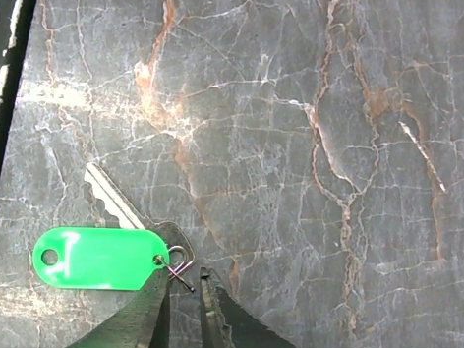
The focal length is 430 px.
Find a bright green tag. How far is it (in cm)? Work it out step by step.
Location: (85, 258)
Edges: (99, 288), (101, 228)
Apparent size = √((101 - 99)² + (288 - 228)²) = 60 px
Real size ≈ 2.1 cm
Distance from the camera = focal length · real size / apparent size = 430 · 2.1 / 60 = 15.1 cm
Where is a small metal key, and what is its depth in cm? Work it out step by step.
Location: (108, 194)
Edges: (86, 168), (191, 265)
Apparent size = √((191 - 86)² + (265 - 168)²) = 143 px
Real size ≈ 5.3 cm
Distance from the camera = focal length · real size / apparent size = 430 · 5.3 / 143 = 15.9 cm
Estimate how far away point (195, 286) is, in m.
0.160
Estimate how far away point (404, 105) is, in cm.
16.9
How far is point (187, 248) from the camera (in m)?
0.160
